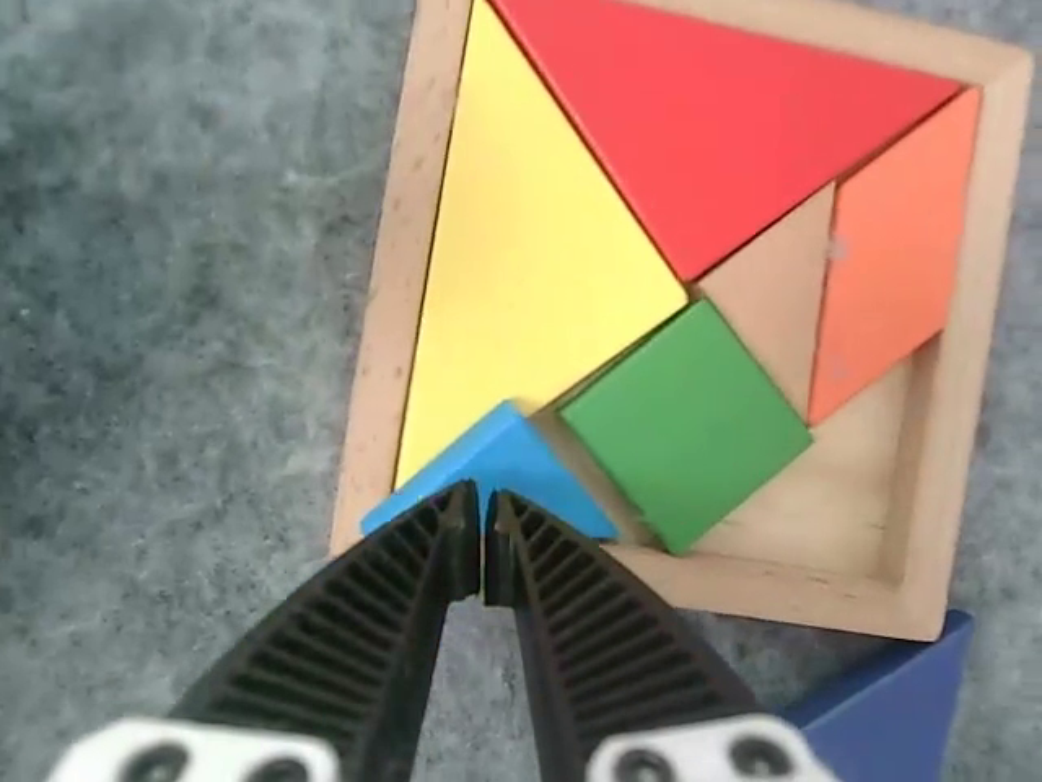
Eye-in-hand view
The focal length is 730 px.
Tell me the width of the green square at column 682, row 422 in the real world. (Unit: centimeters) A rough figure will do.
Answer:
4 centimeters
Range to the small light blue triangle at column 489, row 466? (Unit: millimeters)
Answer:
135 millimeters
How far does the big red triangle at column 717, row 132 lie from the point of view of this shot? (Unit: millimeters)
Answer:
145 millimeters
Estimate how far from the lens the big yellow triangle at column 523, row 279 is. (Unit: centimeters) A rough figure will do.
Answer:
14 centimeters
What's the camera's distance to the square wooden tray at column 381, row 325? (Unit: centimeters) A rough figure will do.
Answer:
14 centimeters
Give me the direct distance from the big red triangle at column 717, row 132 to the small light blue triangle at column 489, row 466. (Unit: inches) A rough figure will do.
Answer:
3 inches
